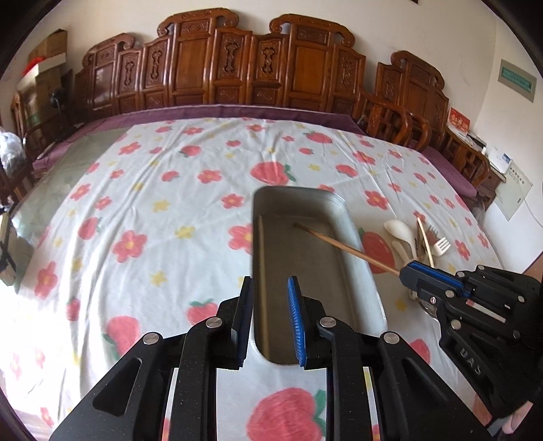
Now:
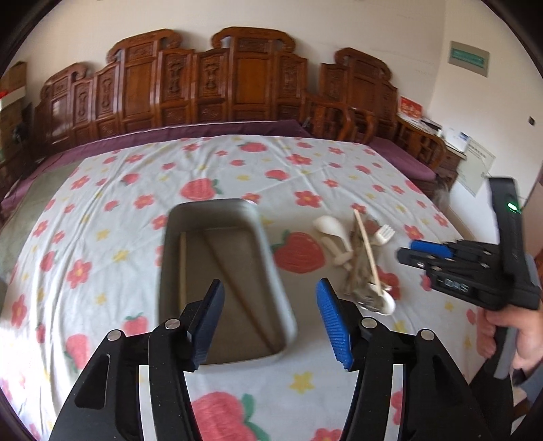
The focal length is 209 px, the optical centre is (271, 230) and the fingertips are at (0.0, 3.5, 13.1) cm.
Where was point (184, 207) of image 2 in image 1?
[268, 189]
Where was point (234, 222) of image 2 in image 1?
[316, 212]
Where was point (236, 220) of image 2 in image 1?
[318, 211]
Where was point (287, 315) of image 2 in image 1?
[375, 313]
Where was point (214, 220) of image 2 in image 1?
[296, 208]
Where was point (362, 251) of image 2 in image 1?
[425, 260]
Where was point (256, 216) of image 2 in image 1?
[341, 210]
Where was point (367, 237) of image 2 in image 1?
[428, 247]
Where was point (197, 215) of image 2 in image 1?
[279, 200]
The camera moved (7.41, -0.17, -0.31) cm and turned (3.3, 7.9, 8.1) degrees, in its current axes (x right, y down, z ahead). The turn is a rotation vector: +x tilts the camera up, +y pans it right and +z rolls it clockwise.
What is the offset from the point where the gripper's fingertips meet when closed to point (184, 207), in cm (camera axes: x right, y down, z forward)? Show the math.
Match in image 1: (268, 189)
Lens distortion: too large to triangulate
Depth ≈ 26.9 cm
Right of the camera ≈ -12.0 cm
Down from the camera ≈ -3.3 cm
Offset = (right, down, depth) - fingertips = (-12.0, -3.3, 26.9) - (0.0, 3.5, 13.1) = (-12.0, -6.8, 13.8) cm
Is that point where the fingertips would close? no
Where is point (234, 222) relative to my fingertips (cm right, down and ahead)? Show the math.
Match in image 1: (316, 212)
Lens distortion: small
Corrected for the turn = (316, 212) rotated by (-3.3, -7.9, -8.1) degrees = (284, 220)
Shift in x = 284 - 234 = 50 px
Pixels from centre = 284 - 271 = 13 px
Depth = (focal length × move right - pixels from centre × move ahead) / shift = (209 × 7.41 - 13 × (-0.31)) / 50 = (1548.69 - (-4.03)) / 50 = 1552.72 / 50 = 31.1 cm
Right of the camera = (x - centre x) × depth / focal length = (234 - 271) × 31.1 / 209 = -5.5 cm
Down from the camera = (y - centre y) × depth / focal length = (222 - 230) × 31.1 / 209 = -1.2 cm
Offset = (right, down, depth) - fingertips = (-5.5, -1.2, 31.1) - (0.0, 3.5, 13.1) = (-5.5, -4.7, 18.0) cm
Is that point where the fingertips would close? no
